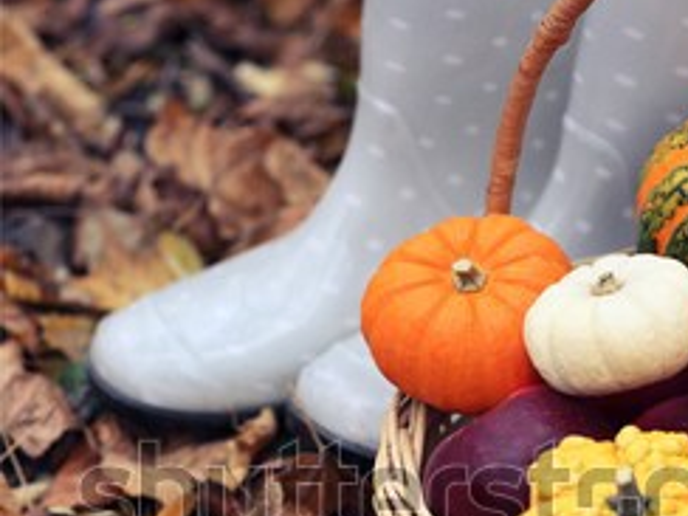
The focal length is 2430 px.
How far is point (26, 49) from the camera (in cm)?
144.7
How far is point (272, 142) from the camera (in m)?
1.375
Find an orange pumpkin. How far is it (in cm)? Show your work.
Position in the image: (461, 308)
Edges: (404, 390), (523, 221)
Size in the image = √((523 - 404)² + (390 - 221)²) = 207 px
Actual size ≈ 8.4 cm
Distance from the camera = focal length × actual size / size in the image = 2430 × 8.4 / 207 = 98.6 cm
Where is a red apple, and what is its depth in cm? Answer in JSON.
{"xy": [500, 466], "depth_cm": 93.3}
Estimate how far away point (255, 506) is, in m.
1.108
